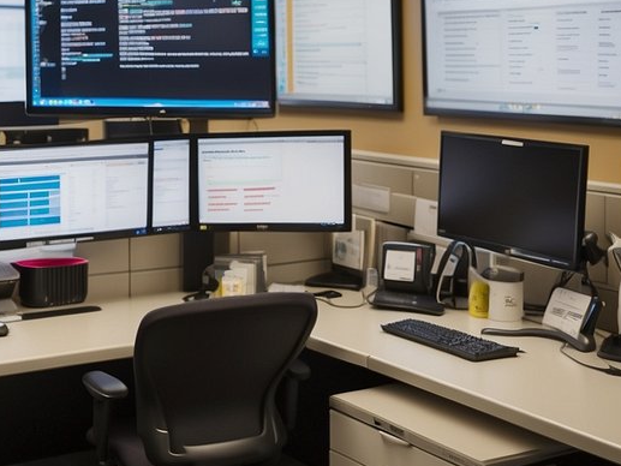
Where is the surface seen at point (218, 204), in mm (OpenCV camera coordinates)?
(-286, -87, 3390)

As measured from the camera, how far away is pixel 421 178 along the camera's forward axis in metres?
3.74

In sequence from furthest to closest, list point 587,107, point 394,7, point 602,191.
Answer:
point 394,7 > point 587,107 > point 602,191

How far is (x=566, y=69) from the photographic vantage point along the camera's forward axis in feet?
12.6

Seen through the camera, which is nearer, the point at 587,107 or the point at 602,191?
the point at 602,191

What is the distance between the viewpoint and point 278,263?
3640mm

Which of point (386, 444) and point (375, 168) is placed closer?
point (386, 444)

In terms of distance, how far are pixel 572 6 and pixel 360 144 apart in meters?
1.39

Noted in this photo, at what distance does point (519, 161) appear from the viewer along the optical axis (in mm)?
3109

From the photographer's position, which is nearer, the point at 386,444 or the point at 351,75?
the point at 386,444

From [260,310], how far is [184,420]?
0.32 m

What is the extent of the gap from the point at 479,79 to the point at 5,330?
2.10 meters

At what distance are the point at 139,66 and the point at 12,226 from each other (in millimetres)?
605

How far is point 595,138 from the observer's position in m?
3.82

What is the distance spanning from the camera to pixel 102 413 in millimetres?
2684

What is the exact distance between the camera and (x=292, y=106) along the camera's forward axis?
5253 mm

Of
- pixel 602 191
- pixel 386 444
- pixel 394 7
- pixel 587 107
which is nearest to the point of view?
pixel 386 444

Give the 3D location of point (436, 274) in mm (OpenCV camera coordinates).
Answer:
(378, 123, 3418)

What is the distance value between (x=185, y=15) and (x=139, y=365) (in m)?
1.18

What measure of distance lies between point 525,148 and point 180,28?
1.04 meters

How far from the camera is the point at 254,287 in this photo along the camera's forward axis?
337 cm

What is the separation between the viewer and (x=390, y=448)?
266 centimetres

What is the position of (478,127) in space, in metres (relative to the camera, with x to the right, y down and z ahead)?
(0.63, -0.40, 4.26)
